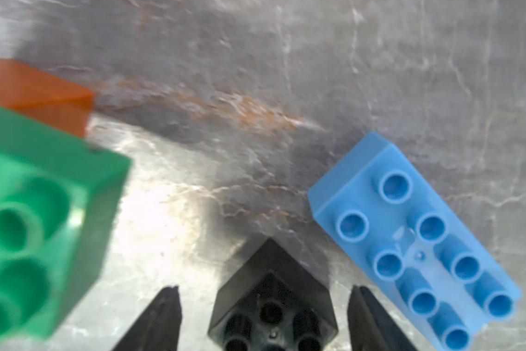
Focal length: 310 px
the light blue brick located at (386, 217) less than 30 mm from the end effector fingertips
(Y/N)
N.
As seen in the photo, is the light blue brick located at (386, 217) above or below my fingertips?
Above.
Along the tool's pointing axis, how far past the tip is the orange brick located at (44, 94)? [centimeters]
1.9 cm.
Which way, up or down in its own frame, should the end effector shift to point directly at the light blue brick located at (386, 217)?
Up.
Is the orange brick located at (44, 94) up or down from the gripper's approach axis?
Up.
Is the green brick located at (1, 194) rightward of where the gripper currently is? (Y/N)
N.
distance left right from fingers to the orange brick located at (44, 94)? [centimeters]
Left 6.1 cm.
